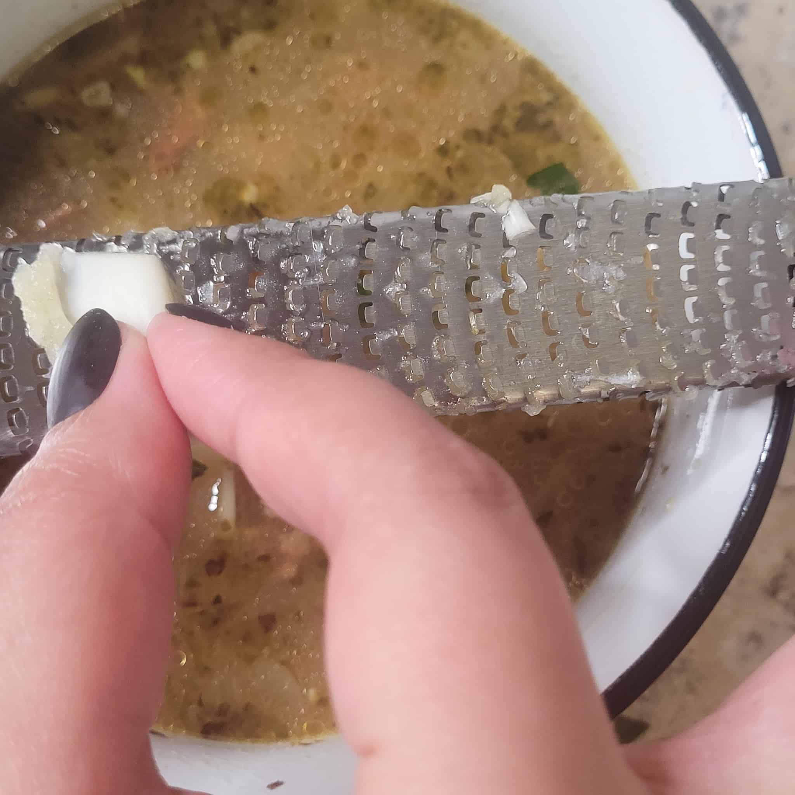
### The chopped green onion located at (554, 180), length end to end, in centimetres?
1 centimetre.

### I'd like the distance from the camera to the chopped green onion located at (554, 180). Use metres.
0.22 metres.

